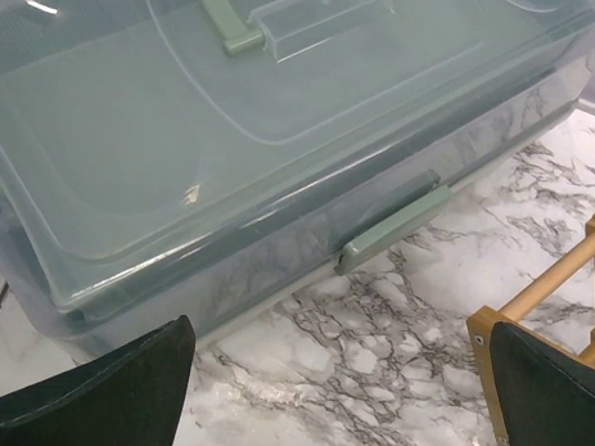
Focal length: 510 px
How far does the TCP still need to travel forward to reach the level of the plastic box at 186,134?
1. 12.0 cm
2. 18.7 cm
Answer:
1. 12.0 cm
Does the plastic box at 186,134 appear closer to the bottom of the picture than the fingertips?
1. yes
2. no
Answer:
2. no
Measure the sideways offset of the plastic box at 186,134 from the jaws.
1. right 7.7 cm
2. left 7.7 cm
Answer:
2. left 7.7 cm
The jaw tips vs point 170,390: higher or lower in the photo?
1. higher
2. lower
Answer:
1. higher
